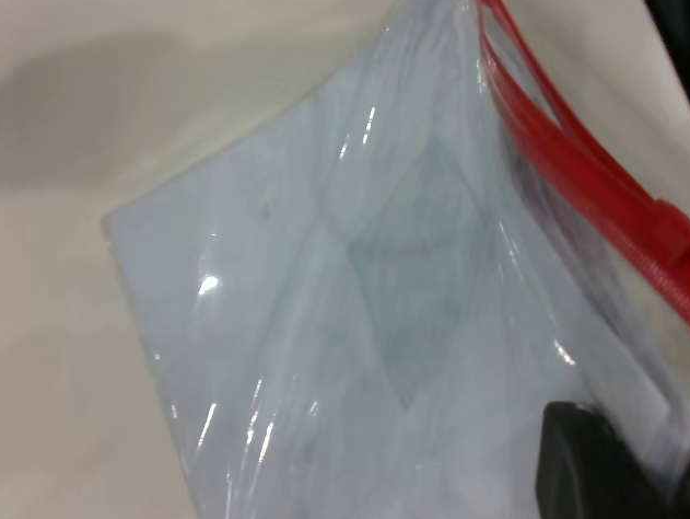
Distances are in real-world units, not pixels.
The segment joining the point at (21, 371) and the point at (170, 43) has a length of 8.5 inches.
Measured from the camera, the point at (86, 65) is 17.0 inches away.
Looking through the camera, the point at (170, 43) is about 16.6 inches away.
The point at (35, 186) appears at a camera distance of 15.5 inches.
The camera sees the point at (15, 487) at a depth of 12.2 inches.
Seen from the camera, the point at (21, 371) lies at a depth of 13.4 inches.
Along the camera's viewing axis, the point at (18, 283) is 14.4 inches out.
